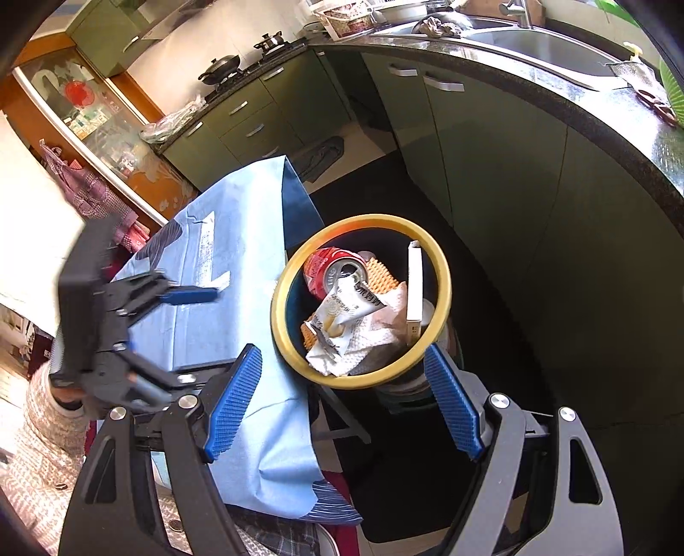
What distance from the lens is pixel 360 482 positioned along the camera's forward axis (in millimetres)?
698

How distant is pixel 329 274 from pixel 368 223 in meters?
0.11

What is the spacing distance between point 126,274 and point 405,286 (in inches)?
28.69

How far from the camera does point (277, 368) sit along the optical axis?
0.992ft

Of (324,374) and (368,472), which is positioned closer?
(324,374)

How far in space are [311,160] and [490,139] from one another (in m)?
1.60

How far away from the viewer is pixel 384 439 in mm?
744

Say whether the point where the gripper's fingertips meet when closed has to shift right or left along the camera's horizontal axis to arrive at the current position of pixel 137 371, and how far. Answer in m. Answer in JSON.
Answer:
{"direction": "left", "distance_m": 0.151}

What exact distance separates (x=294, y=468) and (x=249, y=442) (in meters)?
0.06

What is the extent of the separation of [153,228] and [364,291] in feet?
5.23

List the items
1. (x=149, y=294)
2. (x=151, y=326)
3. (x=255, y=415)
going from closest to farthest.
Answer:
1. (x=149, y=294)
2. (x=255, y=415)
3. (x=151, y=326)

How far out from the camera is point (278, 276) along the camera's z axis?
1.299ft

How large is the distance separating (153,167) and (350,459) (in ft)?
6.44

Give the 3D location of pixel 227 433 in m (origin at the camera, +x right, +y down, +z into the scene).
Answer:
(-0.037, 0.049, 0.070)

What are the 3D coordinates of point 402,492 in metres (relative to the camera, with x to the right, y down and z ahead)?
(0.202, 0.672, 0.631)

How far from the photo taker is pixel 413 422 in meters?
0.74

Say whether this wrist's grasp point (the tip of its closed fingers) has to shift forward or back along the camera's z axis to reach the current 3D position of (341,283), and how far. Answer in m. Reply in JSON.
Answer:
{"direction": "forward", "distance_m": 0.132}

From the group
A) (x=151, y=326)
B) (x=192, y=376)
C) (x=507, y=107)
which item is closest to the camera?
(x=192, y=376)

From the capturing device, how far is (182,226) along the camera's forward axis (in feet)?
1.64

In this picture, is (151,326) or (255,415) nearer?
(255,415)

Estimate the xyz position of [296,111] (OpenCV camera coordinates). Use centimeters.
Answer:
(-29.6, -117.0, 151.0)

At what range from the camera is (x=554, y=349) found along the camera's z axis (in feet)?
1.56

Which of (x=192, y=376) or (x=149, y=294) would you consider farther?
(x=149, y=294)

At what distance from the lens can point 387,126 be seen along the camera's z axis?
1.00 metres

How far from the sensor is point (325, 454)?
2.588 ft

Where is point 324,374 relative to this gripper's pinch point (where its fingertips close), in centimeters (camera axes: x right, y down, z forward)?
(-1.8, 6.1, 13.9)

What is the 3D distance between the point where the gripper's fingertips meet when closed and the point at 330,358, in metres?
0.15
